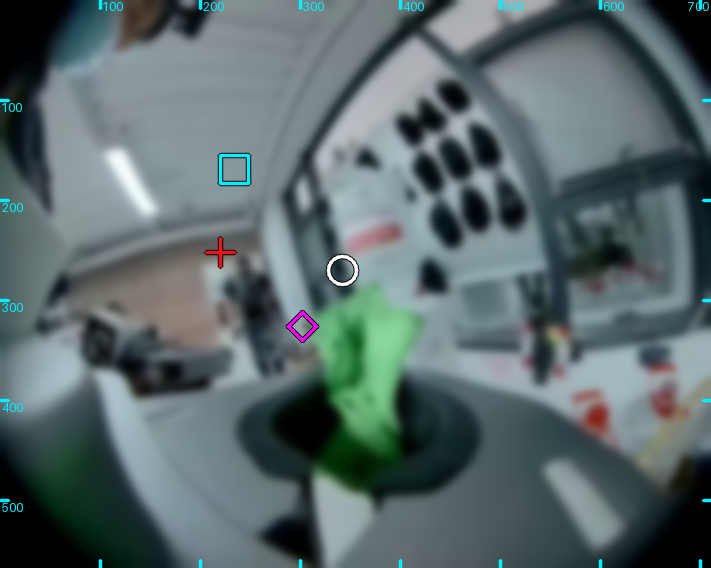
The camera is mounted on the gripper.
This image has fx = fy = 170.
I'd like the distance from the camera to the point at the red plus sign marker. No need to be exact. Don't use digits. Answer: Two hundred sixty-eight centimetres.
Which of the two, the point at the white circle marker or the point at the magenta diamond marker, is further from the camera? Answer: The point at the magenta diamond marker.
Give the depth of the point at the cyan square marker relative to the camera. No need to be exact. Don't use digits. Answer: One hundred eighty-five centimetres.
